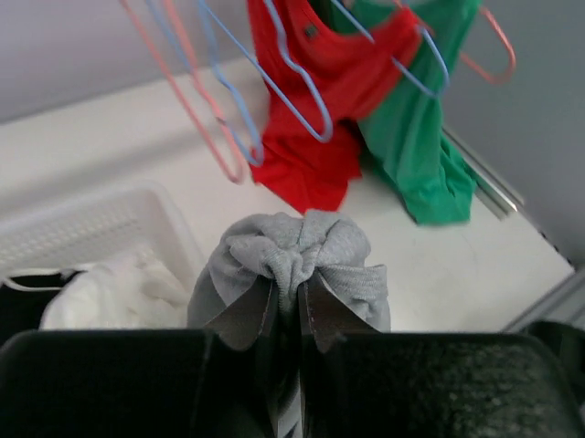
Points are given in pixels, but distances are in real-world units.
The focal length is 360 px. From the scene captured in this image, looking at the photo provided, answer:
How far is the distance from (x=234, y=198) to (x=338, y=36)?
0.947 ft

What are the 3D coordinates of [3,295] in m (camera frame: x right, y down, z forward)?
(-0.341, 0.083, 0.415)

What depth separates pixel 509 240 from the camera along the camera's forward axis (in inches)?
24.47

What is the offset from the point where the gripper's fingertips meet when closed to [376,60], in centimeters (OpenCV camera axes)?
(8.3, -18.0, 20.5)

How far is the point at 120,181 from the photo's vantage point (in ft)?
1.90

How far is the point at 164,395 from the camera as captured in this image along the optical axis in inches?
1.20

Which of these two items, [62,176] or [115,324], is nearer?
[115,324]

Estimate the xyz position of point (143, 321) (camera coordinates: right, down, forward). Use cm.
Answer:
(-15.6, 10.1, 37.1)

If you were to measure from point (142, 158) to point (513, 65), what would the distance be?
635 millimetres

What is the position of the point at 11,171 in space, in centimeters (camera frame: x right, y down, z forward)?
(-44.9, -8.5, 56.2)

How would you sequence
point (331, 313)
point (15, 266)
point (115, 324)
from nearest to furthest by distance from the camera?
point (331, 313), point (115, 324), point (15, 266)

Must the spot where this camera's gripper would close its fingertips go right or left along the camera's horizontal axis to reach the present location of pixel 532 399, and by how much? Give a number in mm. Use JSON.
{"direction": "right", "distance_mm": 22}

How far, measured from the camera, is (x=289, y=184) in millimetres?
608

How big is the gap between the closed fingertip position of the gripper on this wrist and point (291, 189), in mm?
462

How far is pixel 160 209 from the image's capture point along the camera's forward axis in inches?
18.18

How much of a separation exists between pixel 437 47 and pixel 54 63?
60.6 cm

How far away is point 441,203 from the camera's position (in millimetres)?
588

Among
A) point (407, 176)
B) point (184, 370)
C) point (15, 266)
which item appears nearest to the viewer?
point (184, 370)

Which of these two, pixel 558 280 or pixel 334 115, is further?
pixel 558 280

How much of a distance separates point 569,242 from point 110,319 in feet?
2.46

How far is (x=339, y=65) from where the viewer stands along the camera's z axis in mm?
426

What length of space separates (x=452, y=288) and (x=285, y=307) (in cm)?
52.6

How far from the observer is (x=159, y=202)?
0.46 metres

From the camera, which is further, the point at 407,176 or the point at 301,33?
the point at 407,176

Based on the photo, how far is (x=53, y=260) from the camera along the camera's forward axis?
0.47 meters

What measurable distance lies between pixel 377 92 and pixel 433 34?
0.08m

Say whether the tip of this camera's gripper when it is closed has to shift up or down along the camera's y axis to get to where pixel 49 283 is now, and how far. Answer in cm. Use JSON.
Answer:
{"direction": "down", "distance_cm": 5.6}
